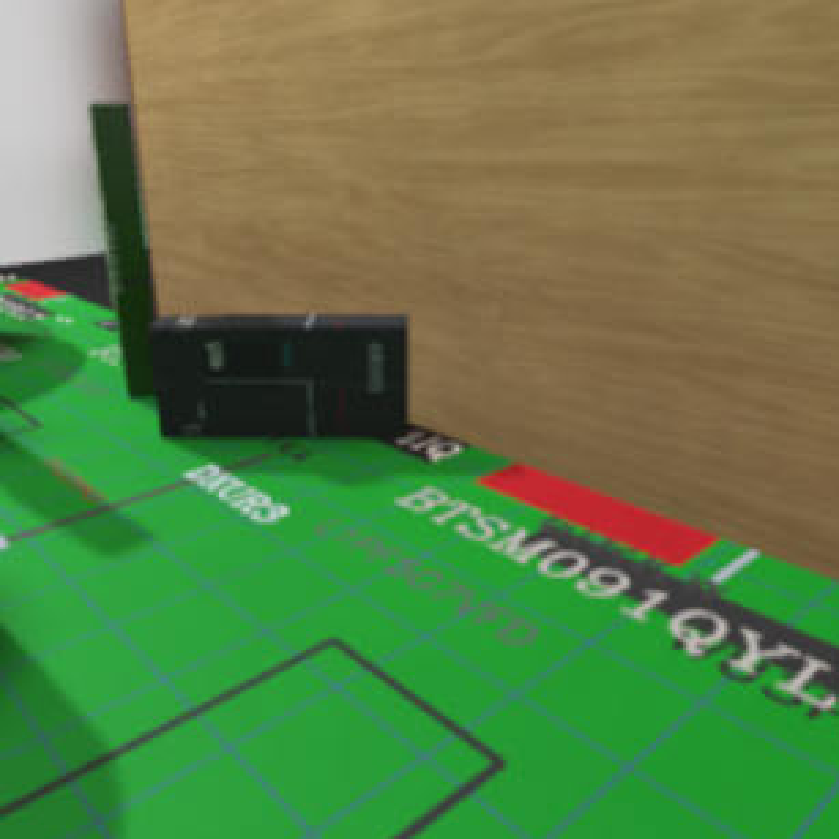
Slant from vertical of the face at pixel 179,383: 0 degrees
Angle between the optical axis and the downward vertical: 69 degrees
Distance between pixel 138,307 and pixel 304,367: 4.1 inches
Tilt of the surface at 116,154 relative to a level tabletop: 90 degrees
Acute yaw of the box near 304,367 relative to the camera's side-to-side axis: 1 degree
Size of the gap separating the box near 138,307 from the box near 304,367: 1.6 inches
